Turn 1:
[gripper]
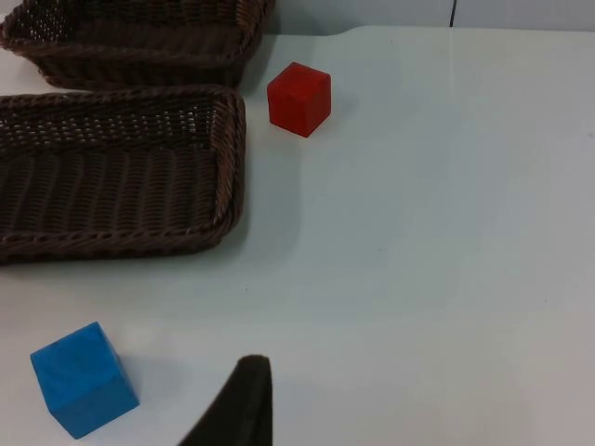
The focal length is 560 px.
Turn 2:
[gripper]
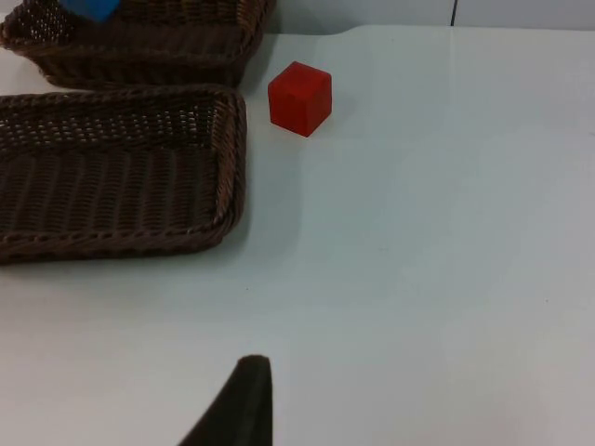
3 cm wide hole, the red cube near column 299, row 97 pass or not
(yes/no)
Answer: No.
